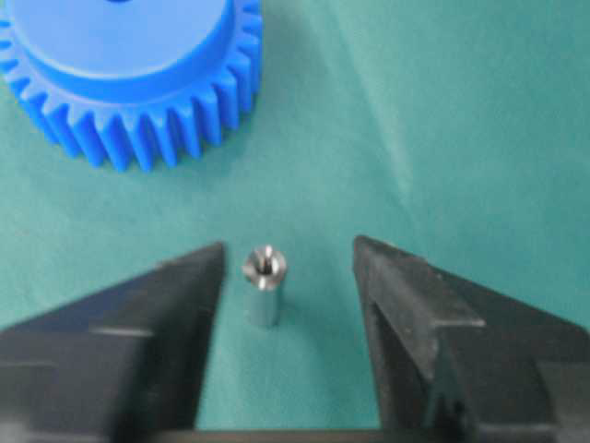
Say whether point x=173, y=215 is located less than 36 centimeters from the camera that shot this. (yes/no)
yes
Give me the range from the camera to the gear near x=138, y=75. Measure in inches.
6.1 inches
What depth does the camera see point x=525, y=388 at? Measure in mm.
76 millimeters
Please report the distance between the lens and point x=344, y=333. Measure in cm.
17.2 centimeters
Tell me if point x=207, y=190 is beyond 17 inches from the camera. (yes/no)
no
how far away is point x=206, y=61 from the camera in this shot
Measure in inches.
6.4 inches
